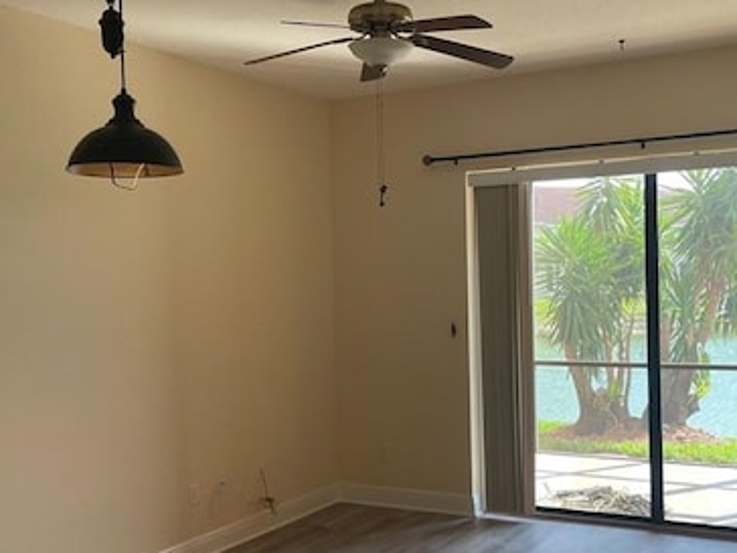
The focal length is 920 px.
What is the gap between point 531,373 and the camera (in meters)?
5.86

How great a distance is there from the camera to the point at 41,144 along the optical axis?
13.9 ft

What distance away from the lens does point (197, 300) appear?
5.18 meters

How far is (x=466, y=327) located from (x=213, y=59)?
7.53ft

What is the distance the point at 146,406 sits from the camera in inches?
189

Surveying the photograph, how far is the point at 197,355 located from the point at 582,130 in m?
2.64

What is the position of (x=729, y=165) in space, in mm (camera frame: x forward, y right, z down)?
(5223, 2041, -627)

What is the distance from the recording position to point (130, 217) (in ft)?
15.5

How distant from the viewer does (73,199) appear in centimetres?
441

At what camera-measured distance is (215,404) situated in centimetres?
527

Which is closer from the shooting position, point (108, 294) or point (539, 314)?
point (108, 294)

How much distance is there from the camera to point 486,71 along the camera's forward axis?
5.71 meters

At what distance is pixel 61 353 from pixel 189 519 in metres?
1.31

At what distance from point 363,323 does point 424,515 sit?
53.3 inches

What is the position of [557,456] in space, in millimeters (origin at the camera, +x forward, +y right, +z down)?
(5914, 1223, 1166)

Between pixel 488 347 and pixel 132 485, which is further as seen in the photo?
pixel 488 347

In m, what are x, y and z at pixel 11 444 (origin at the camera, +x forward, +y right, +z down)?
(4.05, -1.58, 0.75)

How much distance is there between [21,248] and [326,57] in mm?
1987

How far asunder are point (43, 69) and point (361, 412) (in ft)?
10.4

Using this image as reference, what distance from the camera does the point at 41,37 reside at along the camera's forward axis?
168 inches

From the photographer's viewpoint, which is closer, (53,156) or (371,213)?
(53,156)
